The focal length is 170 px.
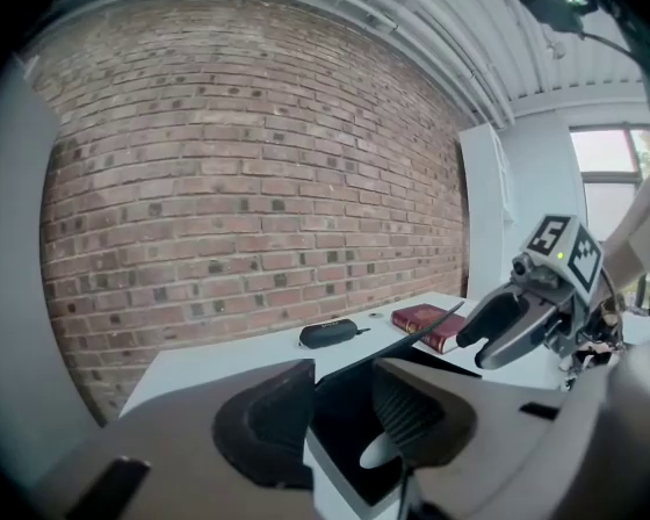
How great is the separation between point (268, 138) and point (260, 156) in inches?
2.81

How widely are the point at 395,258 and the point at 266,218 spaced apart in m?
0.578

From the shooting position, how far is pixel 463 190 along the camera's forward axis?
111.7cm

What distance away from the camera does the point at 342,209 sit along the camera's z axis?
0.642 meters

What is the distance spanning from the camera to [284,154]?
53.7cm

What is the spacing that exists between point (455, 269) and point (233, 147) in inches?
56.46

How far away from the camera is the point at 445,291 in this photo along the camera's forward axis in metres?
1.019

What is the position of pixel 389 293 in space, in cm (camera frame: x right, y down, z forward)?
(30.0, 15.4, 77.0)

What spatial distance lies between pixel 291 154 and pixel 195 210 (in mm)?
349

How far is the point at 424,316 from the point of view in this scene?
0.465 meters

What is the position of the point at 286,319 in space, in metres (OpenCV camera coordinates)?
(-0.133, 0.200, 0.565)

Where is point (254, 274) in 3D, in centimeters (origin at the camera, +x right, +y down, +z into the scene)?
(-21.5, 4.3, 51.9)

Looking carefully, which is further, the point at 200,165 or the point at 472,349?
the point at 200,165

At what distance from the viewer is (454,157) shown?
1046 mm

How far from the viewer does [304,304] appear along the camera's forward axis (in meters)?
0.592

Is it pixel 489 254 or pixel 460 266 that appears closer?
pixel 489 254

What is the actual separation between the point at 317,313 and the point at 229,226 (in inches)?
16.10

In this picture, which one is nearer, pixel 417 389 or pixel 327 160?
pixel 417 389

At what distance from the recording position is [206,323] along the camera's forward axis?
45.5cm

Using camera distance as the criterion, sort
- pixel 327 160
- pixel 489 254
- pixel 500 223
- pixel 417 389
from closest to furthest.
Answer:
pixel 417 389
pixel 327 160
pixel 500 223
pixel 489 254

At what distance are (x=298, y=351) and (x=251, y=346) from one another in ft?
0.484

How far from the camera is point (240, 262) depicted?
50.0cm

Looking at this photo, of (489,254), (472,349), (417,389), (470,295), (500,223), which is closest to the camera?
(417,389)
